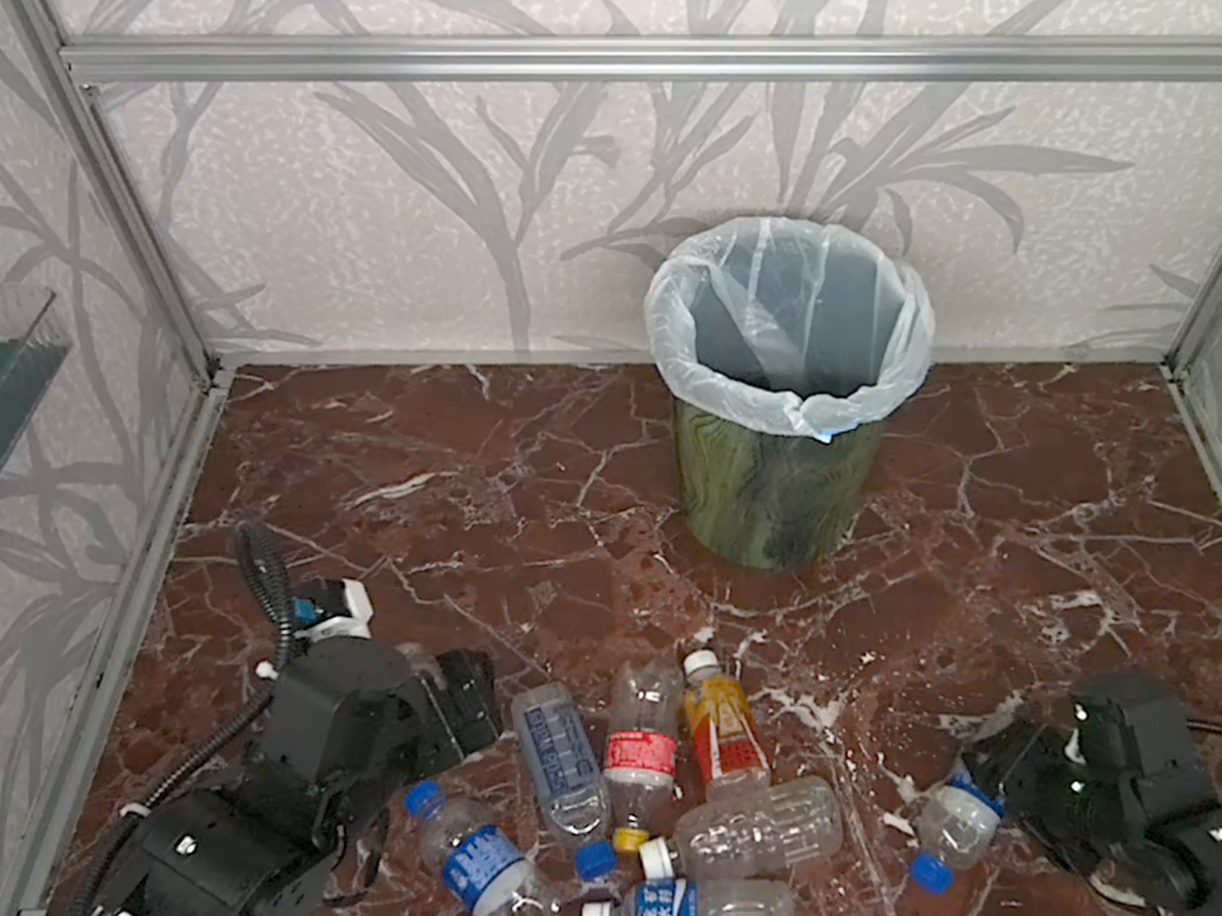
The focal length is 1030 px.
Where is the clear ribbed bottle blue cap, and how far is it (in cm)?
(564, 755), 86.5 cm
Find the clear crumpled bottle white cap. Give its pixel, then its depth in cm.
(799, 822), 83.1 cm
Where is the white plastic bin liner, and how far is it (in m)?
(810, 327), 1.039 m
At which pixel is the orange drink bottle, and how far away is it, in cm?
(730, 746), 86.6 cm
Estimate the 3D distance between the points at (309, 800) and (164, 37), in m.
0.762
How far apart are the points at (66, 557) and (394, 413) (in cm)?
36.4
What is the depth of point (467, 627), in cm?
101.3
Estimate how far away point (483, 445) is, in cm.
116.5
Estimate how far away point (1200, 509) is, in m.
1.108
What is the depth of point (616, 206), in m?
1.128
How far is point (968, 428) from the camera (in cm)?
118.5
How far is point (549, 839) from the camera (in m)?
0.871
